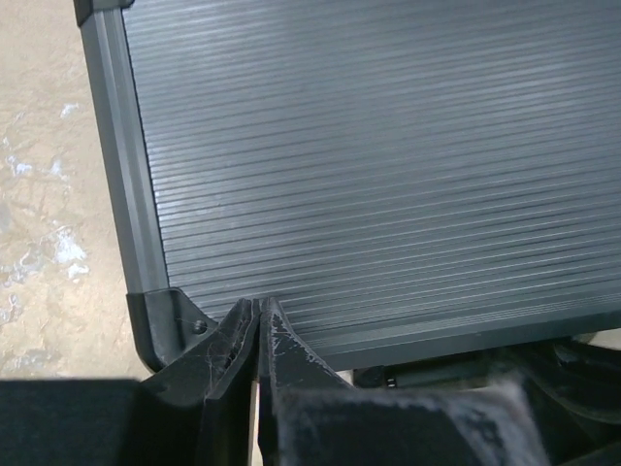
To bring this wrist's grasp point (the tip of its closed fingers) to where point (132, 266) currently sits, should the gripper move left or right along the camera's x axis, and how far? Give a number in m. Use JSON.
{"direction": "left", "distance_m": 0.055}

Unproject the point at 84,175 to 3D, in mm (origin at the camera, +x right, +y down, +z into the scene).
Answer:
(-144, -37, 255)

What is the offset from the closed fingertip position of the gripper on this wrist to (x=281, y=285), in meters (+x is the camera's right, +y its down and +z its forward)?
(0.006, -0.005, 0.020)

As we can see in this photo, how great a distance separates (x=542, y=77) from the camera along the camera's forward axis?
171 millimetres

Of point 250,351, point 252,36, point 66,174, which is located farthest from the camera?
point 66,174

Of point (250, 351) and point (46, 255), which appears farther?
point (46, 255)

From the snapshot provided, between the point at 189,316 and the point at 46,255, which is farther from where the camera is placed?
the point at 46,255

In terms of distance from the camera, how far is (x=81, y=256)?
0.846ft

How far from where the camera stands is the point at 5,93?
250mm

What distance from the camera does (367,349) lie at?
0.560ft

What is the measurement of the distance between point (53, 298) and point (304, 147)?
0.203 m

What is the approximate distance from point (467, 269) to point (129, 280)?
13.8 cm

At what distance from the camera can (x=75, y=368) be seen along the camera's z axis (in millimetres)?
261

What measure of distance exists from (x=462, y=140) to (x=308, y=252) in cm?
7.6

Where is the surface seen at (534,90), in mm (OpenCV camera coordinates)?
(88, -56, 171)

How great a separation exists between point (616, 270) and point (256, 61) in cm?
16.8

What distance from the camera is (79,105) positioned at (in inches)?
9.95

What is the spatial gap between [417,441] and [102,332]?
0.905ft

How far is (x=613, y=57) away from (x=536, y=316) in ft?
0.350

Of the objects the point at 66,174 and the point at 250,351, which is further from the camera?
the point at 66,174

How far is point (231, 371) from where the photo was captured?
0.081 metres

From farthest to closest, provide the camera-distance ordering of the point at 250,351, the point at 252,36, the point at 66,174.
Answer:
the point at 66,174 > the point at 252,36 > the point at 250,351

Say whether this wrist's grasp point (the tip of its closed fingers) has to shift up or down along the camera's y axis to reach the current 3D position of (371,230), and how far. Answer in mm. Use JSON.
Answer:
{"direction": "up", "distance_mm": 27}

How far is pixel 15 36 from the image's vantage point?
248 mm

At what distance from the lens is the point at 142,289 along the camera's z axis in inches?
6.49

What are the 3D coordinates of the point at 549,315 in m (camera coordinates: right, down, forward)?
(0.097, 0.034, 0.176)

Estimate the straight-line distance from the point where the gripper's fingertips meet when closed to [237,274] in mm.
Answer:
24
